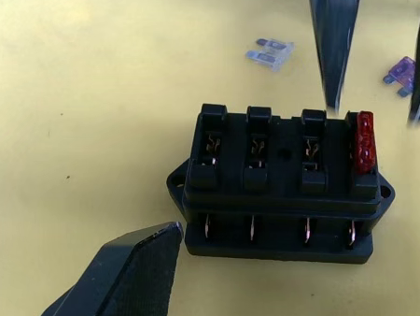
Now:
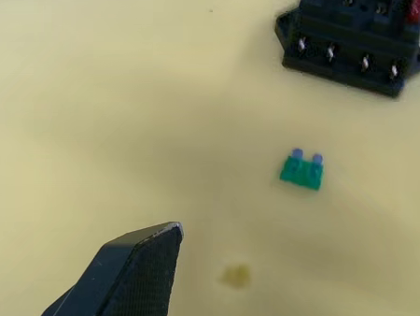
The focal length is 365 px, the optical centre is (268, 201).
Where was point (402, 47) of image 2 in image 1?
[358, 205]
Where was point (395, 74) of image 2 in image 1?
[354, 236]
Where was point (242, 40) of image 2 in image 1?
[123, 228]
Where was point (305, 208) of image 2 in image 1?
out of view
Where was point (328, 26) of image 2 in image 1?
[237, 199]
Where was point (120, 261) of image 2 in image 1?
on the gripper
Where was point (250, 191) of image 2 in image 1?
out of view
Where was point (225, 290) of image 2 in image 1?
out of view
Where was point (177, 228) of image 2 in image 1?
on the gripper
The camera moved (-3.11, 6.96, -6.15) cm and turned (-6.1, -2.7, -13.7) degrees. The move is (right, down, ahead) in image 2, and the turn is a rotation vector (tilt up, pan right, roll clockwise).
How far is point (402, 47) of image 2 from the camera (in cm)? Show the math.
Match in image 1: (358, 205)
Lens distortion: small
Without the rotation = (358, 205) rotated by (6.1, 2.7, 13.7) degrees = (378, 190)
Parallax in y = 190 - 47 = 143 px
Pixels from centre = 190 - 201 = -11 px
Depth = (focal length · move down - pixels from centre · move ahead) / parallax = (365 · 6.96 - (-11) · (-6.15)) / 143 = (2540.4 - 67.65) / 143 = 2472.75 / 143 = 17.3 cm
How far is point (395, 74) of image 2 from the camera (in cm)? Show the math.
Match in image 1: (354, 236)
Lens distortion: small
Without the rotation = (354, 236) rotated by (6.1, 2.7, 13.7) degrees = (365, 219)
Parallax in y = 219 - 74 = 145 px
Pixels from centre = 219 - 201 = 18 px
Depth = (focal length · move down - pixels from centre · move ahead) / parallax = (365 · 6.96 - 18 · (-6.15)) / 145 = (2540.4 - (-110.7)) / 145 = 2651.1 / 145 = 18.3 cm
